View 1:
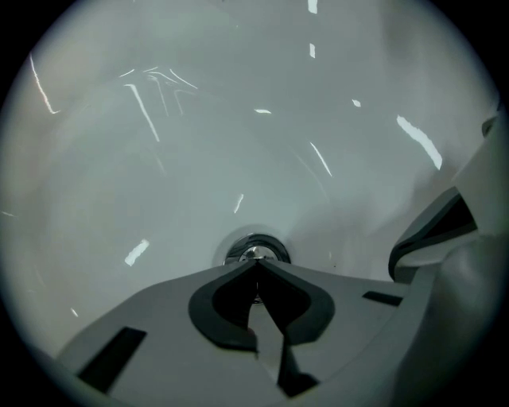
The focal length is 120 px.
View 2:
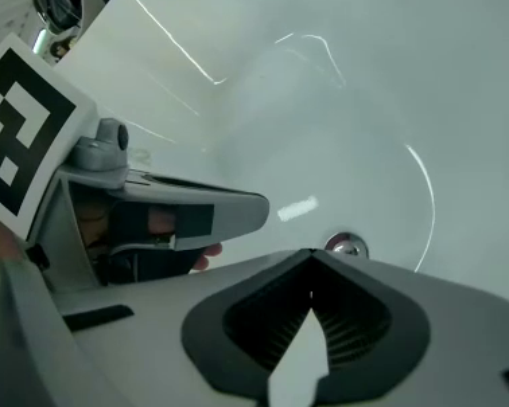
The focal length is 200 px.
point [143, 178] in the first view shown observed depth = 11.4 cm
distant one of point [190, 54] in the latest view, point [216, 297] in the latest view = point [190, 54] in the latest view
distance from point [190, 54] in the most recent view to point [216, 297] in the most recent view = 74.2 cm
